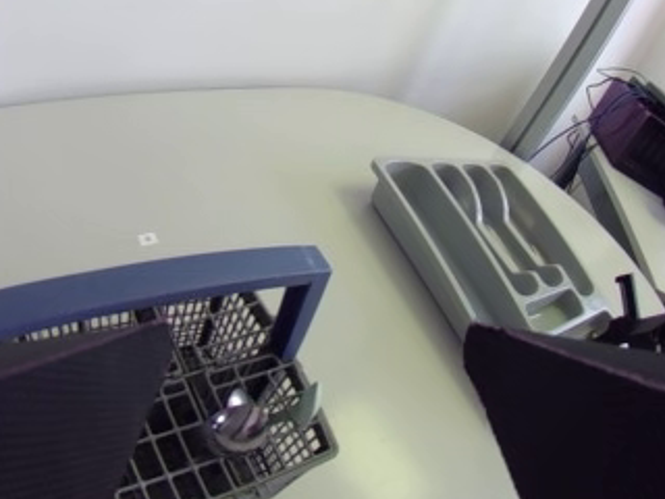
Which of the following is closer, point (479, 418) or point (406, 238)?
point (479, 418)

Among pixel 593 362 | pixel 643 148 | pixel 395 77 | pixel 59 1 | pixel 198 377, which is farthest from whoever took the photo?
pixel 643 148

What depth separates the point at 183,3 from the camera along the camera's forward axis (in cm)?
54.8

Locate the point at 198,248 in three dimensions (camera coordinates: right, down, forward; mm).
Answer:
(-134, 0, 460)

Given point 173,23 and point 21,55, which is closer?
point 21,55

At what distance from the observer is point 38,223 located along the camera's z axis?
40.0 centimetres

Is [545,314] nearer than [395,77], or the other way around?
[545,314]

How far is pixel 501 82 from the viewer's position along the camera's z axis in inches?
45.09

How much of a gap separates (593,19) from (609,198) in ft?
1.810

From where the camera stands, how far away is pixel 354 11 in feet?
2.361

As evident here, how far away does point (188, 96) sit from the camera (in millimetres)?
630

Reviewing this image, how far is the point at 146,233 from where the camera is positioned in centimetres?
44.6

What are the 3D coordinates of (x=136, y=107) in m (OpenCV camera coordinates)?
(-0.264, -0.189, 0.573)

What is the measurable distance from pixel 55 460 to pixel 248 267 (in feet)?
0.431

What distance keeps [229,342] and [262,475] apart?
0.088m

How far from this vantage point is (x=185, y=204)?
495mm

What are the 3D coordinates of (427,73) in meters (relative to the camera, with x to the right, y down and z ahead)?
(0.207, -0.377, 0.955)

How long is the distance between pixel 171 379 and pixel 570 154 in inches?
58.05

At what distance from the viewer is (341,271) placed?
0.513m

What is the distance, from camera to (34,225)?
1.298 feet

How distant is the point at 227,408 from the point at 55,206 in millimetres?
333

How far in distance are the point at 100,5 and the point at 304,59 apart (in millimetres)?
362

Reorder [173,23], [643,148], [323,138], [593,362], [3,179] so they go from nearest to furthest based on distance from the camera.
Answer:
1. [593,362]
2. [3,179]
3. [173,23]
4. [323,138]
5. [643,148]
